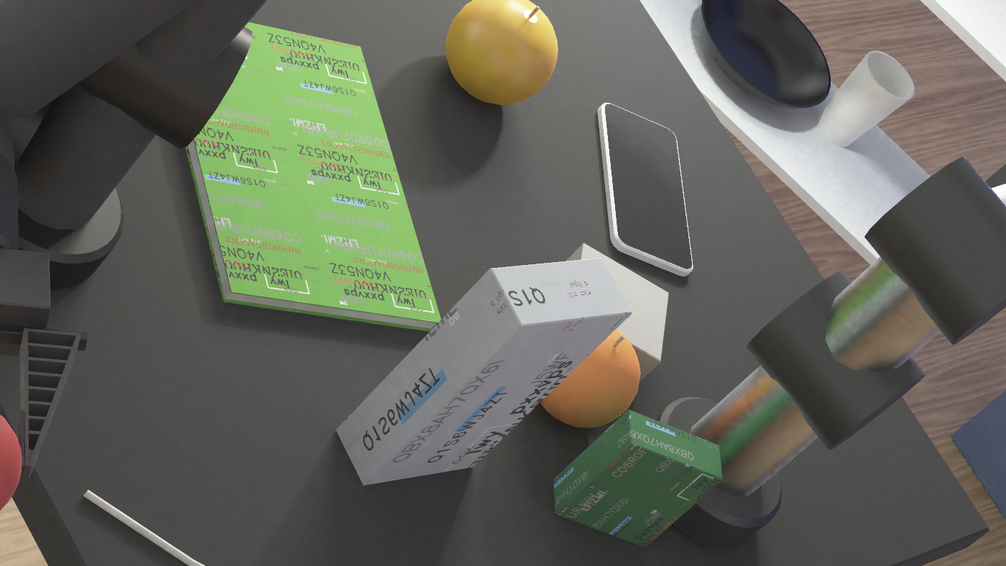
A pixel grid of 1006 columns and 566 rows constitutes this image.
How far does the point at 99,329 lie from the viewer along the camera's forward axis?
1.567 metres

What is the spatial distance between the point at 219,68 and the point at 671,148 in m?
0.620

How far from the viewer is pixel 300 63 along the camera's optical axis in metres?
1.804

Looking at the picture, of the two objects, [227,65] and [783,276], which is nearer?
[227,65]

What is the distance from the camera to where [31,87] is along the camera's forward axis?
1.433 m

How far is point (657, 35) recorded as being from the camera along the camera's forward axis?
6.886 feet

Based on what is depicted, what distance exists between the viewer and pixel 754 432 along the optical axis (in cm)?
171.6

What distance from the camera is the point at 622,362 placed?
67.76 inches

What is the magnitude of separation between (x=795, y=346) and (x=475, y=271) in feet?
0.812

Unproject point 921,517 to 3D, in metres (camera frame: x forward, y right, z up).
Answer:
(1.921, 0.307, -0.172)

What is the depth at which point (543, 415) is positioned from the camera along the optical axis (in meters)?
1.749

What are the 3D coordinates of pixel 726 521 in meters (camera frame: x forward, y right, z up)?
(1.741, 0.149, -0.159)

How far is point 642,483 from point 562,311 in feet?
0.621

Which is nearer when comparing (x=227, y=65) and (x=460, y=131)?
(x=227, y=65)

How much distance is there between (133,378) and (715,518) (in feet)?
1.366

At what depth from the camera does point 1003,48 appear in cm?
258.7

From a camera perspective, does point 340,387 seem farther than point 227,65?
Yes
